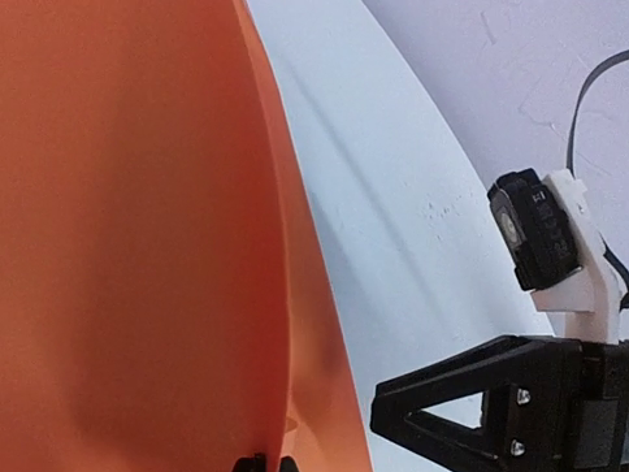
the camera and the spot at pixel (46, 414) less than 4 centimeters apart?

No.

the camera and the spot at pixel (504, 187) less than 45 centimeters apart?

Yes.

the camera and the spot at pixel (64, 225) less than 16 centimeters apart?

Yes.

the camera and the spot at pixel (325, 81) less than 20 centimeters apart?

No.

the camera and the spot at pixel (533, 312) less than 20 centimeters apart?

No.

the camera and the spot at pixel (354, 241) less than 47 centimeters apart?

Yes.

